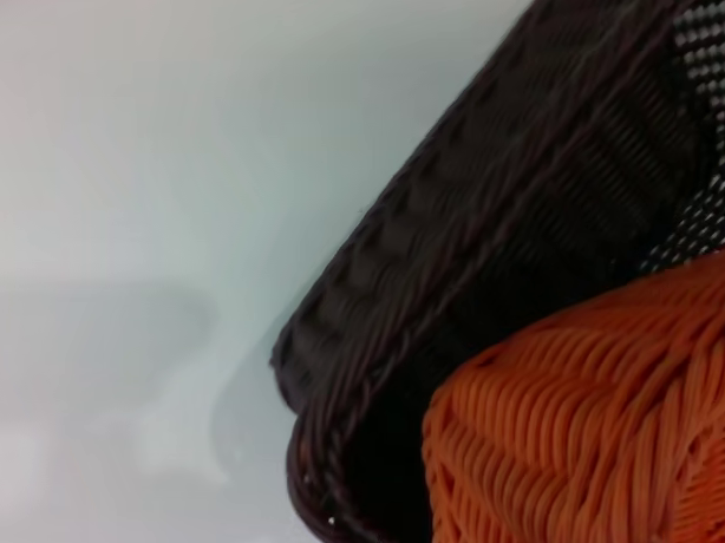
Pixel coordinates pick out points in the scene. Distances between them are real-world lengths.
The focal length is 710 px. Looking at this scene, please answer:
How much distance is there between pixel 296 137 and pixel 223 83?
0.121 ft

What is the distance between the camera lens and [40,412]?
0.929 ft

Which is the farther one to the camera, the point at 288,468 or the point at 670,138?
the point at 670,138

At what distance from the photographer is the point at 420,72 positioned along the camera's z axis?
1.019 ft

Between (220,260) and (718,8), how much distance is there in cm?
24.7

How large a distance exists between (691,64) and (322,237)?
7.89 inches

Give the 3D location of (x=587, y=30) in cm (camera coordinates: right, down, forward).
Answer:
(7.8, -8.4, 25.1)

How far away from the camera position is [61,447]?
0.29 m

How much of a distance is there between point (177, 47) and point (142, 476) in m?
0.18

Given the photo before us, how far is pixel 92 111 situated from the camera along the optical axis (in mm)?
261

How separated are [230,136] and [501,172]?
0.12 m

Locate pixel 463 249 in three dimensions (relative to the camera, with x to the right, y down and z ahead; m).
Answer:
(0.031, -0.007, 0.218)

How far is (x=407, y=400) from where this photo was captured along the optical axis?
33.4 cm

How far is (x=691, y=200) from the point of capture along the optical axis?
0.39 m

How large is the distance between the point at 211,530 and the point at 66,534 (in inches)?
2.51

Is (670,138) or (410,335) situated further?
(670,138)

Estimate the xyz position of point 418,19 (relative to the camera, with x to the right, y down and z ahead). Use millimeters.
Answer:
(24, -107, 303)

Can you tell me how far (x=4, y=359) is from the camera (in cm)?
27.2

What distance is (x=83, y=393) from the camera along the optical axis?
0.947ft

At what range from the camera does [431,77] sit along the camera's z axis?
31.3 cm

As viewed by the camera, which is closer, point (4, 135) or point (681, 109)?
point (4, 135)
